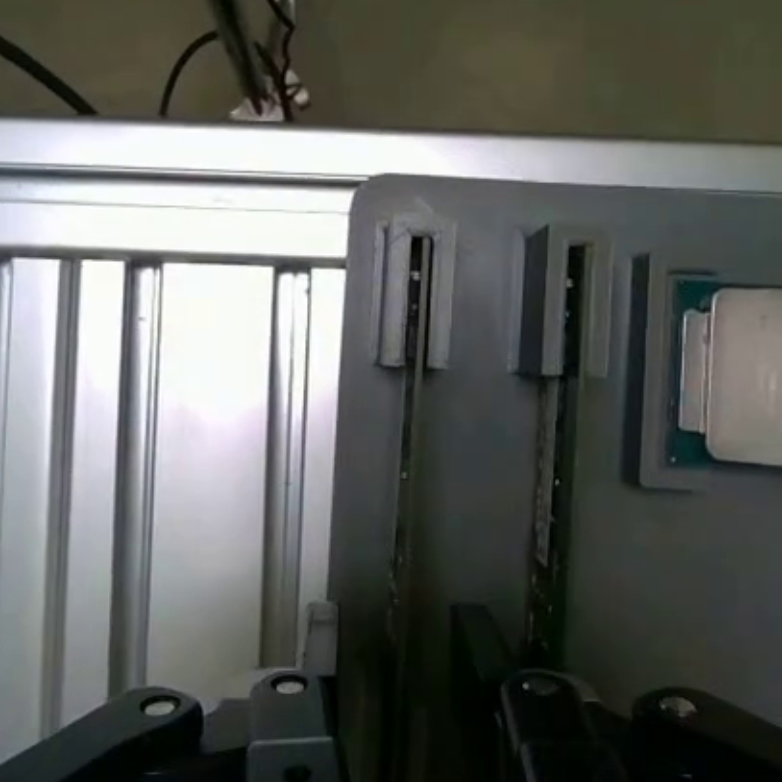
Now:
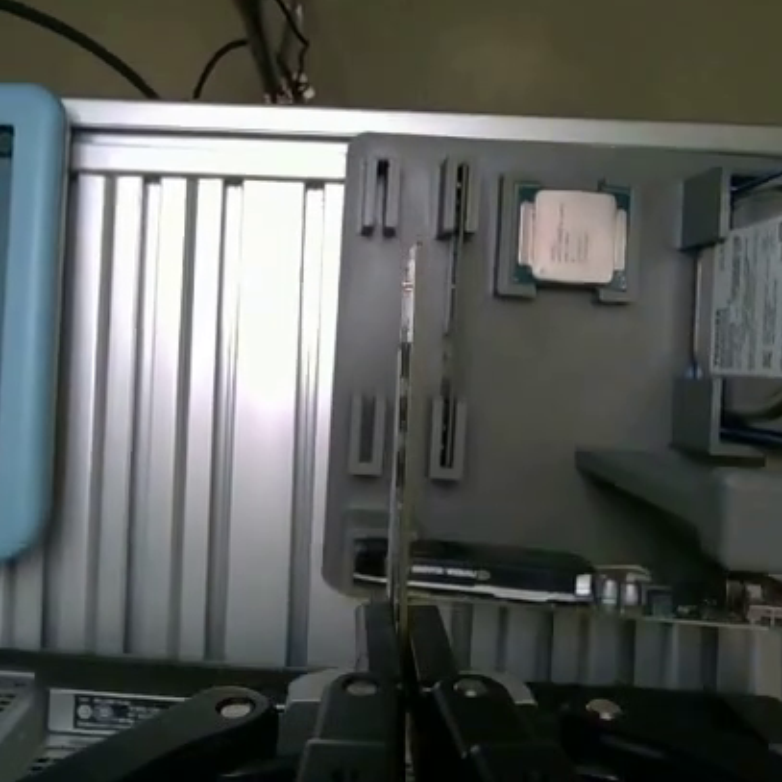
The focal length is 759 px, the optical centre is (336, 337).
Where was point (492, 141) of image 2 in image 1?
[619, 190]
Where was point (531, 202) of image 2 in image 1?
[703, 313]
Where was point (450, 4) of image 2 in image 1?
out of view
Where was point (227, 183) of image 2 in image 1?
[135, 266]
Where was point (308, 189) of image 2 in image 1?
[281, 274]
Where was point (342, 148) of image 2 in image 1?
[343, 203]
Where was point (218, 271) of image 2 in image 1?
[116, 427]
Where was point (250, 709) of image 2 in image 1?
on the gripper
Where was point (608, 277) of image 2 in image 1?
out of view
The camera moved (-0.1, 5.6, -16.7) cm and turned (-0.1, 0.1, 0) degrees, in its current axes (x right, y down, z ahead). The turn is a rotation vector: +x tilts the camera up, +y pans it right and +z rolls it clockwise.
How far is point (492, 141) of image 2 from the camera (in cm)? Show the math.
Match in image 1: (619, 190)
Lens distortion: small
With the camera's turn undone = (619, 190) rotated by (0.1, -0.1, 0) degrees = (618, 189)
Parallax in x = 618 - 492 = 126 px
Pixels from centre = 618 - 336 = 282 px
Depth = (focal length * move right - pixels from centre * move ahead) / parallax = (759 * (-0.1) - 282 * (-16.7)) / 126 = (-75.9 - (-4709.4)) / 126 = 4633.5 / 126 = 36.8 cm
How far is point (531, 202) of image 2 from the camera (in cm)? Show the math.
Match in image 1: (703, 313)
Lens distortion: small
With the camera's turn undone = (703, 313) rotated by (0.1, -0.1, 0) degrees = (701, 312)
Parallax in x = 701 - 531 = 170 px
Pixels from centre = 701 - 336 = 365 px
Depth = (focal length * move right - pixels from centre * move ahead) / parallax = (759 * (-0.1) - 365 * (-16.7)) / 170 = (-75.9 - (-6095.5)) / 170 = 6019.6 / 170 = 35.4 cm
